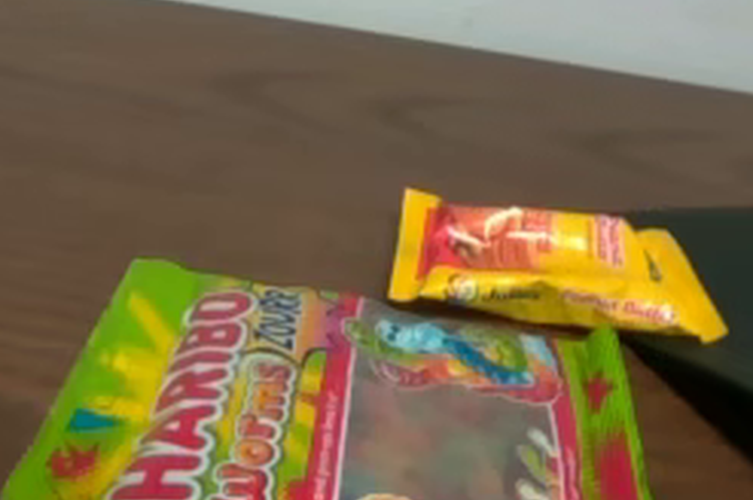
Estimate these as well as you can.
Looking at this picture, how long is the small orange-yellow packet at <531, 266>?
Roughly 120 mm at its longest.
camera to the small orange-yellow packet at <531, 266> distance pls
Depth: 376 mm.
